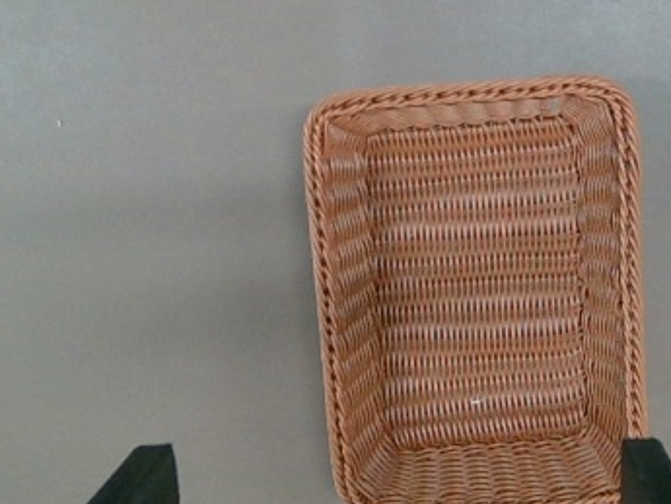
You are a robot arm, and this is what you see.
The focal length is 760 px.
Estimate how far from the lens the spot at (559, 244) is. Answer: I'd estimate 58.4 centimetres.
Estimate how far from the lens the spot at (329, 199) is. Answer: I'd estimate 57.9 centimetres.
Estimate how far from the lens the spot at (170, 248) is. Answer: I'd estimate 65.2 centimetres.
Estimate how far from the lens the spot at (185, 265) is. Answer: I'd estimate 65.2 centimetres.
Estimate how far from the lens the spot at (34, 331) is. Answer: I'd estimate 69.5 centimetres.
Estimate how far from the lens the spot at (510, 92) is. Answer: I'd estimate 51.5 centimetres.
